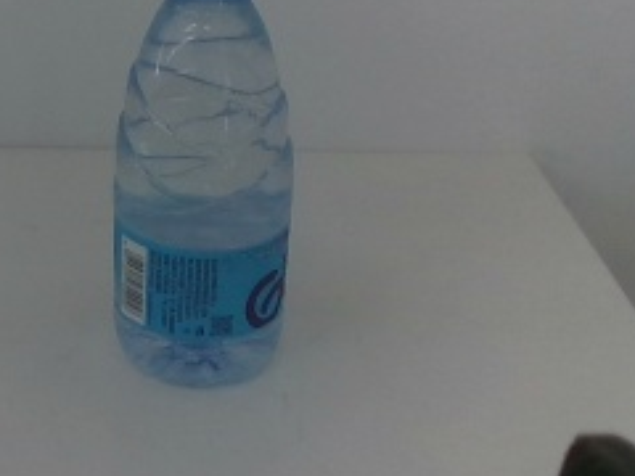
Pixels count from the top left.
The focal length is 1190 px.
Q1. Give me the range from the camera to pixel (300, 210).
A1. About 23.2 inches

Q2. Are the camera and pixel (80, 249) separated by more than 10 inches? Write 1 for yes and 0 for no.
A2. 1

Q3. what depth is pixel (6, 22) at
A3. About 23.7 inches

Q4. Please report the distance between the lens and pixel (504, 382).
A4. About 18.9 inches

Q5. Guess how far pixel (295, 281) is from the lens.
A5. About 20.8 inches

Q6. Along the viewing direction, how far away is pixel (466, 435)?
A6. About 17.6 inches

